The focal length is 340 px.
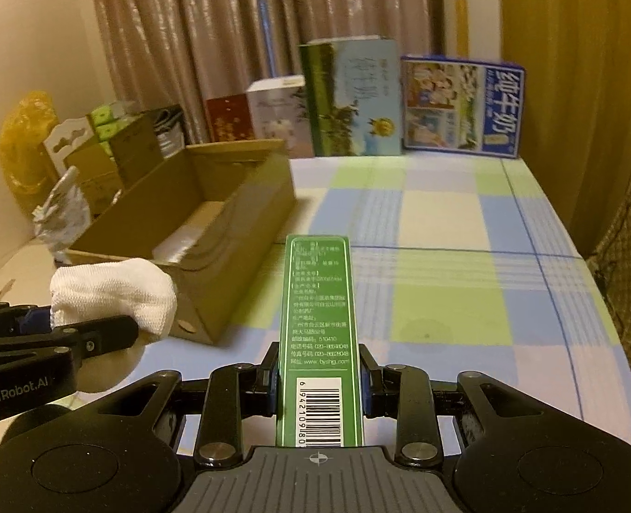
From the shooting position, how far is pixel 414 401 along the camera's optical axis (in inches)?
2.96

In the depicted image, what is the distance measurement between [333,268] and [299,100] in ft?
2.221

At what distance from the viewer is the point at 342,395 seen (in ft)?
0.338

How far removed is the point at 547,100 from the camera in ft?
2.203

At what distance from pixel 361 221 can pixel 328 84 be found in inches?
12.98

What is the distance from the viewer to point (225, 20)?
139.8 cm

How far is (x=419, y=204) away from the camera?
0.596m

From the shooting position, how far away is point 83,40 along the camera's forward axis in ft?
4.637

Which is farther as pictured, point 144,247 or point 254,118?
point 254,118

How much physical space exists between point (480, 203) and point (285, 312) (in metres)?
0.564

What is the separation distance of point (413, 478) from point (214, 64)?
190.0cm

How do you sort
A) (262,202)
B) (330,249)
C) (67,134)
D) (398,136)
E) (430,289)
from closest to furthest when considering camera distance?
(330,249), (430,289), (262,202), (398,136), (67,134)

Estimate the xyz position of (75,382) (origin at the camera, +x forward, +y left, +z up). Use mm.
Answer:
(118, 106, -54)

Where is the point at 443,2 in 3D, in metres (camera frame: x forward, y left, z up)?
(1.163, -0.568, 1.149)

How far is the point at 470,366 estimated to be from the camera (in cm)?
33.5

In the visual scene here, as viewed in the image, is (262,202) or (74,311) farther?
(262,202)

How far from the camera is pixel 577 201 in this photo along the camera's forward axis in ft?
2.697

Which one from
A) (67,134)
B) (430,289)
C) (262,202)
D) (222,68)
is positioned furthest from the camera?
(222,68)

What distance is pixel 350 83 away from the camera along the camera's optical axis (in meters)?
0.668

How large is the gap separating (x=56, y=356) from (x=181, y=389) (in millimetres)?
72

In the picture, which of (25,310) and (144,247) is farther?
(144,247)

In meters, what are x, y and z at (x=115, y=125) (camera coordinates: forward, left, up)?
(1.327, 0.929, 0.616)

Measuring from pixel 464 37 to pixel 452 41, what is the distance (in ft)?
0.878
